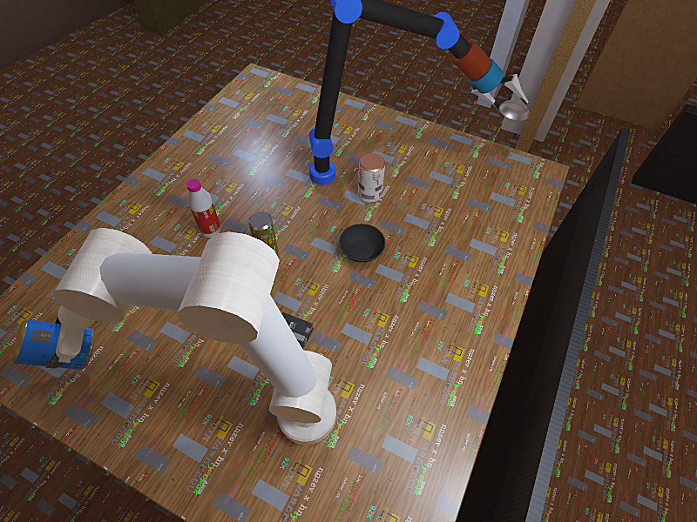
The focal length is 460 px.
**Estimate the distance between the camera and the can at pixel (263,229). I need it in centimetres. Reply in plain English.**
About 101.1 cm from the camera.

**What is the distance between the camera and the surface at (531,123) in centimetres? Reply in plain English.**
Estimated at 221.2 cm.

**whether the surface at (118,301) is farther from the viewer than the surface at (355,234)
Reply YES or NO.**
NO

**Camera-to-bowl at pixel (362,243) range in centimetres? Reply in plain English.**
115.1 cm, roughly.

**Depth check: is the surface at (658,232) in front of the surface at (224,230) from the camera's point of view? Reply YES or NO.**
NO

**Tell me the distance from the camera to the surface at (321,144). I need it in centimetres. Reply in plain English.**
The camera is 114.9 cm from the surface at (321,144).

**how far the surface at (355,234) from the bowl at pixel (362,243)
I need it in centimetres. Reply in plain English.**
Roughly 2.7 cm in a straight line.

